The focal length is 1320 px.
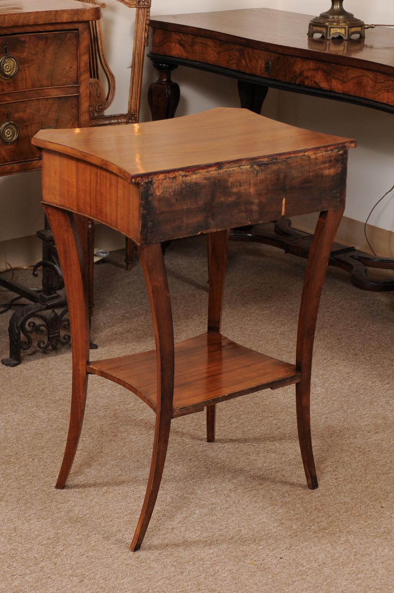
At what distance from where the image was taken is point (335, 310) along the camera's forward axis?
4.86m

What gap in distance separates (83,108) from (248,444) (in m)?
1.19

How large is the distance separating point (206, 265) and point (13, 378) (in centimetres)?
182

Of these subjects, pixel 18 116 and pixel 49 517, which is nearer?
pixel 49 517

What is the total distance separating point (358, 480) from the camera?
10.3 ft

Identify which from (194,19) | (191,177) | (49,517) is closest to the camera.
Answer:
(191,177)

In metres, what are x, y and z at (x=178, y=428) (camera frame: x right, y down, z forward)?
(-0.05, 0.35, 3.51)

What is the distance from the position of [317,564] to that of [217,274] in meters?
0.80

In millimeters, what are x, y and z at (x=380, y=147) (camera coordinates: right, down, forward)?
(790, -642, 5686)

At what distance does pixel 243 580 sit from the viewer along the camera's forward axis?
2.56 m

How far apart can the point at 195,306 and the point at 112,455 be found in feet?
5.33

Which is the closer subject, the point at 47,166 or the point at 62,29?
the point at 47,166

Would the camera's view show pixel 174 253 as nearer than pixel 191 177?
No

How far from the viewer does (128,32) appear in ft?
18.2

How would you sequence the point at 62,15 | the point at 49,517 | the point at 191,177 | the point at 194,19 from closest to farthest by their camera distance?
the point at 191,177 < the point at 49,517 < the point at 62,15 < the point at 194,19

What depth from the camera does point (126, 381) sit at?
273cm

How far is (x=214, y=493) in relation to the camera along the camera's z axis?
9.96ft

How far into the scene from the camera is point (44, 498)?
299 cm

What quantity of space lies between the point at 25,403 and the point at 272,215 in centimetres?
145

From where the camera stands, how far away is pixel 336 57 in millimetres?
3921

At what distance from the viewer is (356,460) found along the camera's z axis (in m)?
3.29

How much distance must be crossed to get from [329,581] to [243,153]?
2.79 ft

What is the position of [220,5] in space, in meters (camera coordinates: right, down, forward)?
(0.11, -1.33, 6.01)
